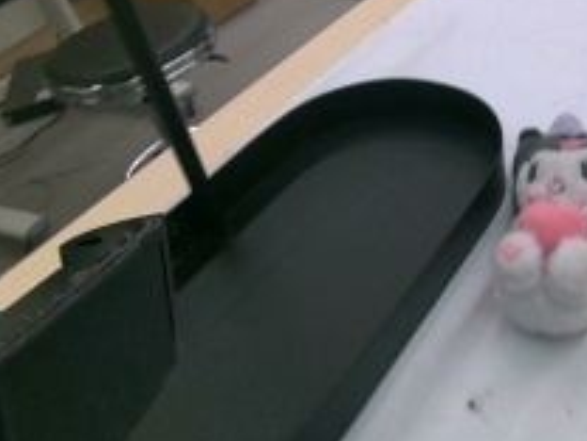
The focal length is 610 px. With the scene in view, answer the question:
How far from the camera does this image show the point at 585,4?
1.640ft

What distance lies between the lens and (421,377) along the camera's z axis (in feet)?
0.869

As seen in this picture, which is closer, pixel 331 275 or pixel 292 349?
pixel 292 349

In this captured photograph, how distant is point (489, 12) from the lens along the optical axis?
53.1 centimetres

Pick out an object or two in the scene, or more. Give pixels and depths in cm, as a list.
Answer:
- tray [303,320]: 31.0 cm
- plush toy [563,227]: 23.6 cm

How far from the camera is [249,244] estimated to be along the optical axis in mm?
366

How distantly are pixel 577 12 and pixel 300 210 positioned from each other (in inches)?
12.52

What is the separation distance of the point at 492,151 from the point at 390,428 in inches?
7.09

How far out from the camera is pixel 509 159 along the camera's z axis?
14.35 inches

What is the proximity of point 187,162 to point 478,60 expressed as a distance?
10.29 inches

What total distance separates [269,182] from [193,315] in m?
0.107

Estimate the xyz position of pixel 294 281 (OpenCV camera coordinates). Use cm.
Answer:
(0.2, 3.2, 33.3)

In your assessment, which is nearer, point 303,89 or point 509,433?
point 509,433

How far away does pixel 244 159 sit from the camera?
38.6 cm

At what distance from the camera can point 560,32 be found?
471 millimetres

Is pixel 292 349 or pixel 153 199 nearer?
pixel 292 349

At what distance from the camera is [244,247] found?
36.6 cm

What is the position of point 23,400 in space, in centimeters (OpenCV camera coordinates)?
(-2.5, 1.7, 6.4)
